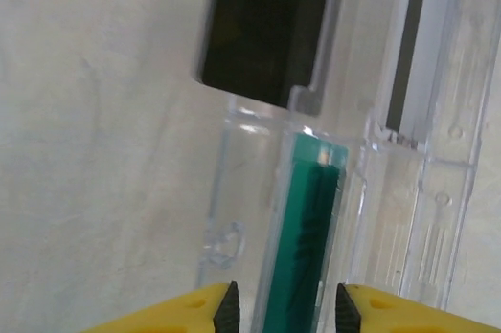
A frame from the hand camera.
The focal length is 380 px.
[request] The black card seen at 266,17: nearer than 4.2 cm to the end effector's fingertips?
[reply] no
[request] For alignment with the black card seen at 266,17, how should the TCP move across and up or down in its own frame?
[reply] left 0.7 cm, up 6.1 cm
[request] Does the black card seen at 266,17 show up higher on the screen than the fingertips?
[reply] yes
